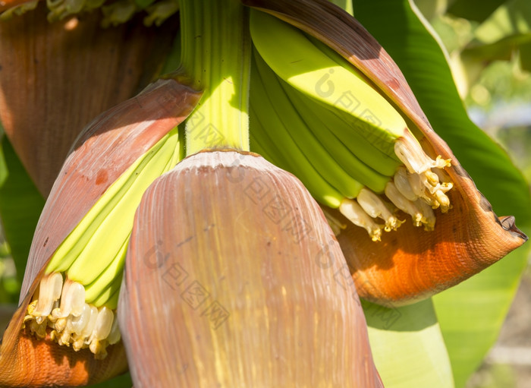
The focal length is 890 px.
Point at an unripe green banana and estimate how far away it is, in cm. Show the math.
Pixel: (111, 222)
Edges: (72, 279), (175, 127)
Span in the image = sqrt((175 - 72)**2 + (279 - 127)**2) = 184 px
Real span ~ 8.4 cm
Depth = focal length * real span / span in the image = 890 * 8.4 / 184 = 40.6 cm
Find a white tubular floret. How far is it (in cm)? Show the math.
Pixel: (377, 209)
Edges: (359, 191), (397, 227)
Span in the image = sqrt((397 - 359)**2 + (227 - 191)**2) = 52 px
Real span ~ 2.6 cm
Depth = focal length * real span / span in the image = 890 * 2.6 / 52 = 44.5 cm
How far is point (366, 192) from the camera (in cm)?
44.7
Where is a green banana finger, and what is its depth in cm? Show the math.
Pixel: (326, 80)
Edges: (250, 20), (397, 137)
Span in the image = sqrt((397 - 250)**2 + (137 - 20)**2) = 188 px
Real span ~ 8.5 cm
Depth = focal length * real span / span in the image = 890 * 8.5 / 188 = 40.2 cm
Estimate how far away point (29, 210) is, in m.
0.55
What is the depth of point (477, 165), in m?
0.54
